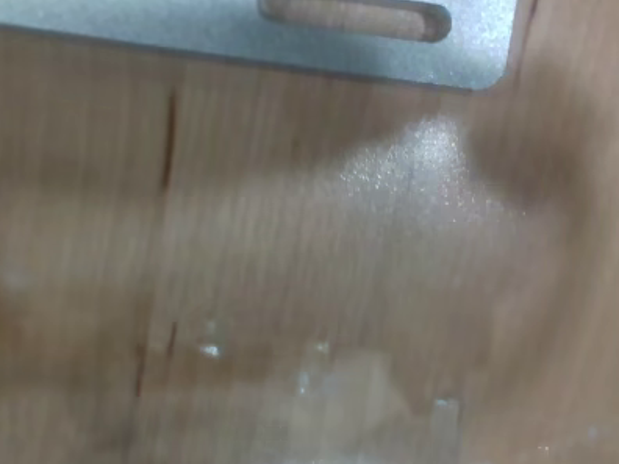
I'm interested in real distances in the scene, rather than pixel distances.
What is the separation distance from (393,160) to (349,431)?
0.159 feet

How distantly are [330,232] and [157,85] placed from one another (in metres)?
0.04

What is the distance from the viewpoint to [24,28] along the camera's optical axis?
5.87 inches

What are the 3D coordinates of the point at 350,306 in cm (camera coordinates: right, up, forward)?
(0.7, -1.3, 16.6)

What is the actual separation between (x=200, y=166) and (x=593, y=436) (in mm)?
86

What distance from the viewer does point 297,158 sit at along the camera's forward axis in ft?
0.53

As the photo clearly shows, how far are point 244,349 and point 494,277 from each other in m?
0.04

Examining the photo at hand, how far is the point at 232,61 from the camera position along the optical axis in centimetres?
15.6

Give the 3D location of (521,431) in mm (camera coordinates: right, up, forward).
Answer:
(38, -36, 173)

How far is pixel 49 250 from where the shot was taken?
0.16m

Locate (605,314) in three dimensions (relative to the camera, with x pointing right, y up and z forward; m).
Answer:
(0.052, -0.015, 0.172)

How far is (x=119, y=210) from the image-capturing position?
0.16 m

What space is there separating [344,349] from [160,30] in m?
0.06

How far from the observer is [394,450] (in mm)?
170

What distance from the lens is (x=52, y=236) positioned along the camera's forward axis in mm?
157

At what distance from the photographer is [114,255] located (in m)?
0.16

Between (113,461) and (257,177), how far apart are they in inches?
2.19

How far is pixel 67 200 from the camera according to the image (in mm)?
157
